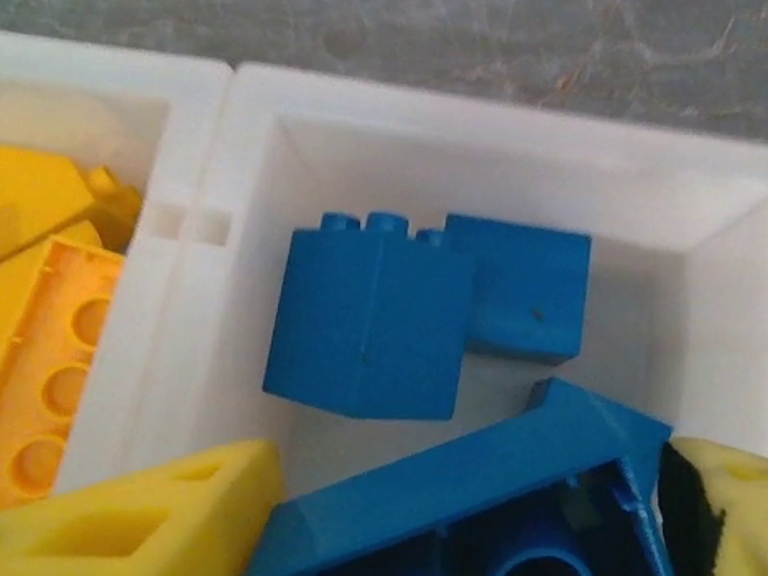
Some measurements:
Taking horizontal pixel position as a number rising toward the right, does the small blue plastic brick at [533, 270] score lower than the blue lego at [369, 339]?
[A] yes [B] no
B
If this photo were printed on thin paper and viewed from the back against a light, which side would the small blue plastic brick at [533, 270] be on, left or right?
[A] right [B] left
B
